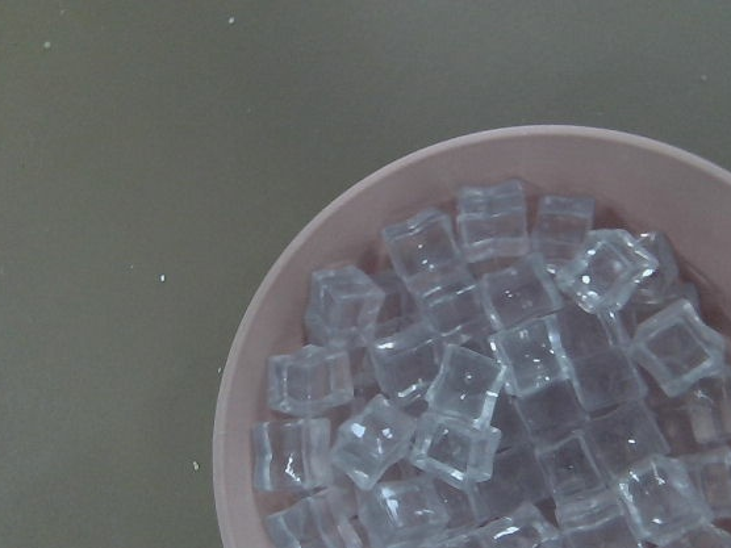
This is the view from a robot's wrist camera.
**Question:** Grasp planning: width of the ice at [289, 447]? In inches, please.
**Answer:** 1.0in

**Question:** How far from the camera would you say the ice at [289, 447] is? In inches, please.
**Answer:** 8.2in

